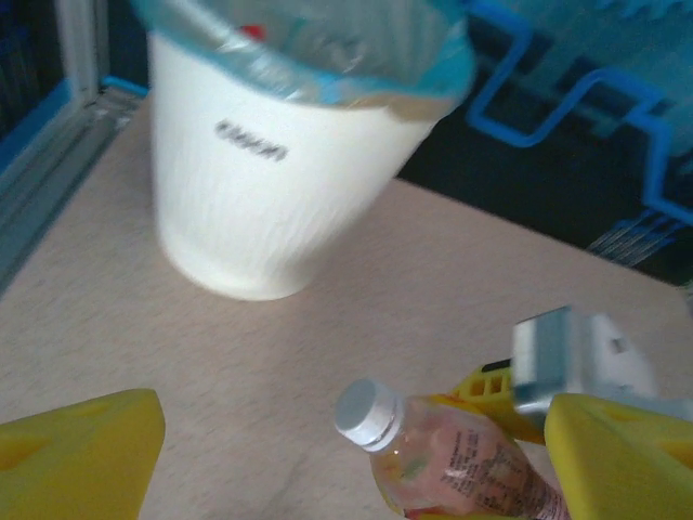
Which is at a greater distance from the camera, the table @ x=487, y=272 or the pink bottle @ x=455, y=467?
table
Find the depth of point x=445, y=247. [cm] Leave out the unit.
68
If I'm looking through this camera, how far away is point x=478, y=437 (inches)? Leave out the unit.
8
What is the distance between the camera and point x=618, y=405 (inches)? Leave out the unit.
3
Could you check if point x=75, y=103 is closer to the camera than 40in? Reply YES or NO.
YES.
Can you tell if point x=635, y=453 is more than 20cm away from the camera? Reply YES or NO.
NO.
